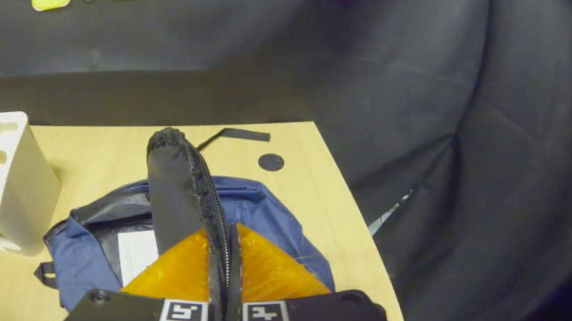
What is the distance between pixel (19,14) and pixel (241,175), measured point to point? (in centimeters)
The distance is about 70.2 centimeters.
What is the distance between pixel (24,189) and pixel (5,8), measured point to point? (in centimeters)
The distance is about 54.0 centimeters.
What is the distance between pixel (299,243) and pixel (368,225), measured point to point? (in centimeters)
The distance is about 82.9 centimeters.
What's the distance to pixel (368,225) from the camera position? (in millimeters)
The depth is 1133 millimeters.
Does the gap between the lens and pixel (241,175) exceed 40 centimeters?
Yes.
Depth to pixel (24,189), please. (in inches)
I'd estimate 11.8 inches.
